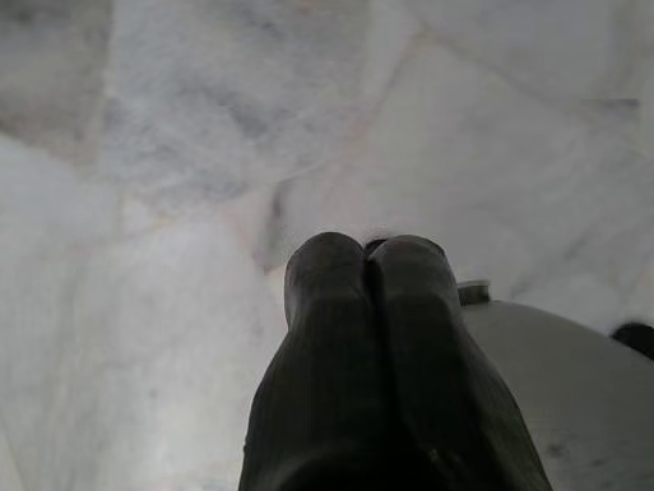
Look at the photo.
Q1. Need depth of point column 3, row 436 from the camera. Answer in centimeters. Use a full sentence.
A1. The depth of point column 3, row 436 is 65.0 cm.

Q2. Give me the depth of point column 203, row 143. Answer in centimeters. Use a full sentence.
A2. Point column 203, row 143 has a depth from the camera of 62.4 cm.

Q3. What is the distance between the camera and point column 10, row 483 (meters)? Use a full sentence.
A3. The z-distance from the camera to point column 10, row 483 is 0.652 m.

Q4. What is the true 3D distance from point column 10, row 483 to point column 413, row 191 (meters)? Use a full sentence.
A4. In the real scene, point column 10, row 483 and point column 413, row 191 are separated by 0.619 m, point to point.

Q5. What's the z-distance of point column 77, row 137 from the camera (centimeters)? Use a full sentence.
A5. Looking through the camera, point column 77, row 137 is about 63.1 cm away.

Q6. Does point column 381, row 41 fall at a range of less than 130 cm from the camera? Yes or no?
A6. yes

